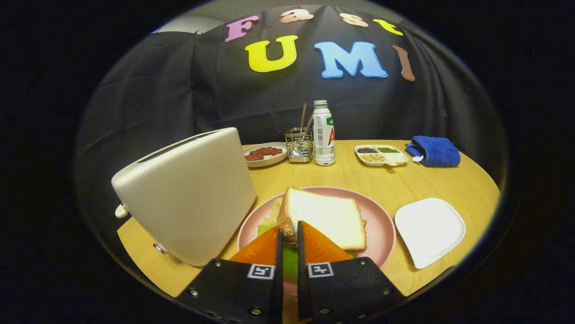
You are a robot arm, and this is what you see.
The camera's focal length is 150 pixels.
Please give distance of the white bottle at pixel (324, 135) from the point at (289, 90). Round it. -> Measured point to point, the white bottle at pixel (324, 135) and the point at (289, 90) are 17in apart.
Tell me: the pink plate at pixel (382, 222) or the cream toaster at pixel (188, 193), which is nearer the camera? -> Between the cream toaster at pixel (188, 193) and the pink plate at pixel (382, 222), the nearer to the camera turns out to be the cream toaster.
More than 23in between the camera and the white bottle at pixel (324, 135)? -> No.
please estimate depth for the white bread slice at pixel (328, 216)
Round it. -> Along the camera's viewing axis, the white bread slice at pixel (328, 216) is 6in out.
Which is farther out, the point at (213, 114) or the point at (289, 90)? -> For the point at (213, 114) versus the point at (289, 90), the deeper object is the point at (213, 114).
The point at (208, 165) vs the point at (288, 123), which is nearer the lens? -> Depth-wise, of the point at (208, 165) and the point at (288, 123), the nearer is the point at (208, 165).
